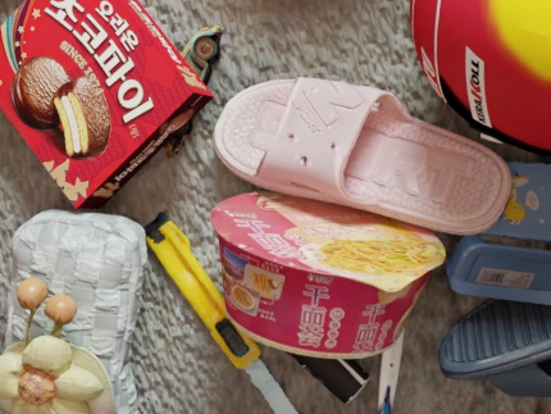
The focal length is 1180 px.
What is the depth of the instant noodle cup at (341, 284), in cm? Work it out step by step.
Endpoints: (211, 210), (441, 265)
True size ≈ 17.9 cm
Apparent size = √((441 - 211)² + (265 - 210)²) = 236 px
Distance from the camera = focal length · true size / apparent size = 1180 · 17.9 / 236 = 89.5 cm
